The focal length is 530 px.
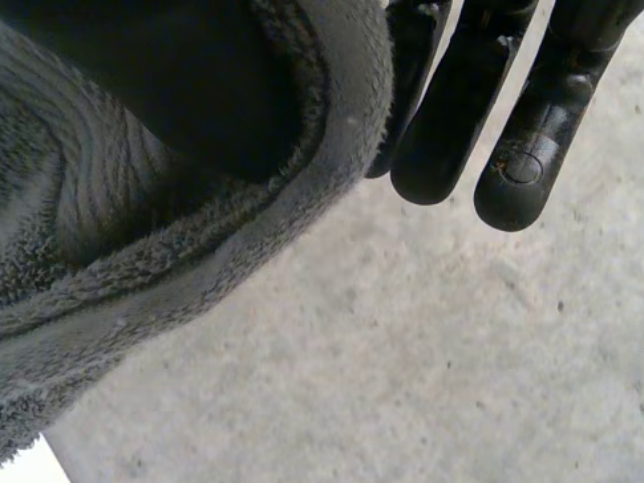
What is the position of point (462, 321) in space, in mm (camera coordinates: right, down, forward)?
(170, 97, 630)

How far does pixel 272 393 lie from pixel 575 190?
450 millimetres

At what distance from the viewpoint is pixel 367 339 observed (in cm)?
63.9

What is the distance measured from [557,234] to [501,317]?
4.93 inches

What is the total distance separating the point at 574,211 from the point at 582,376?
0.198m

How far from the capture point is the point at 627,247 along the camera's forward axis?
0.620m

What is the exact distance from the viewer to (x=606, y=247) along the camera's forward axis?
0.622 m

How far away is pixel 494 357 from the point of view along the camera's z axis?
620 millimetres

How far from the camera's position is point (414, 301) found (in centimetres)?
63.9

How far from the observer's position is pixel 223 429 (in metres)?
0.643

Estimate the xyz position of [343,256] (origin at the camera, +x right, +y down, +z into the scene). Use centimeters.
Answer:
(2.7, 1.9, 65.6)

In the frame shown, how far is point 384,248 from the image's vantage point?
0.652 metres

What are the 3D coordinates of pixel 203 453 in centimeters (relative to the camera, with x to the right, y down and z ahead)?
(-14.0, 25.2, 64.2)

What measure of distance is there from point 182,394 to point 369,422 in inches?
9.03

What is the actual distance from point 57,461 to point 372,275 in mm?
442

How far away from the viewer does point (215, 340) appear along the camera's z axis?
659mm

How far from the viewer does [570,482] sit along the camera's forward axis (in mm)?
593

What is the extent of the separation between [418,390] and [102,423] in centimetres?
38.7
